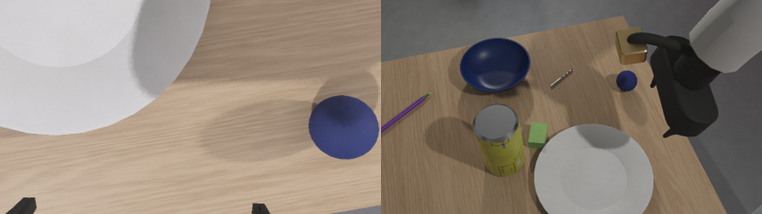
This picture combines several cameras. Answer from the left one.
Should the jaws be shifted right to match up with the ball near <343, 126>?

Yep.

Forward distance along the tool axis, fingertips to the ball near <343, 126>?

Still 0.065 m.

